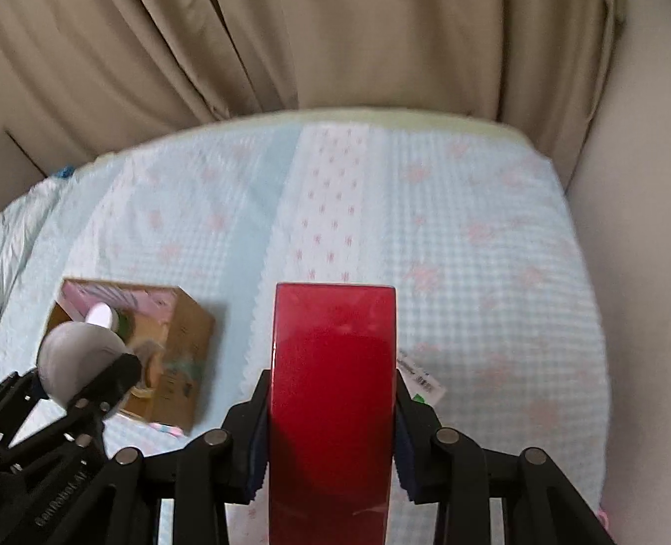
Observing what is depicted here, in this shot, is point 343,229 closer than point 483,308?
No

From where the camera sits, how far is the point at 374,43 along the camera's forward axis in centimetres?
49.4

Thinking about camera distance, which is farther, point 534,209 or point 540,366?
point 534,209

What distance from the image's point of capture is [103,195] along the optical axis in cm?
64.9

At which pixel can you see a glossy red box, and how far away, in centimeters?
[333, 409], 8.8 centimeters

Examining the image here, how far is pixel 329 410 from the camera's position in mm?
88

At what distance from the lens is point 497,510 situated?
0.22 m

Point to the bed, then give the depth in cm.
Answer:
(477,260), 40.5 cm

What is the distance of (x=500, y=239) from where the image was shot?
418mm

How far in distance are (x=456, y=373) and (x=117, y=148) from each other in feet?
4.03

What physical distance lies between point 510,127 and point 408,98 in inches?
10.09

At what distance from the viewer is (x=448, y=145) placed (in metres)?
0.53

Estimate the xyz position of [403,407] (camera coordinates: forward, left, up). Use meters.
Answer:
(0.088, -0.022, -0.042)

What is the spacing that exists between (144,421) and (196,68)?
2.584ft

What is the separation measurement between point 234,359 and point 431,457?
35.6 centimetres

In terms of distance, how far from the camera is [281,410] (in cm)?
8.9

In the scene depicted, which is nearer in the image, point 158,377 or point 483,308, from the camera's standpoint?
point 158,377

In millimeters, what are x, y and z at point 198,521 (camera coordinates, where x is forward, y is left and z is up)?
(41, 28, -50)

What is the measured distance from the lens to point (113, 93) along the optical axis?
0.62 m
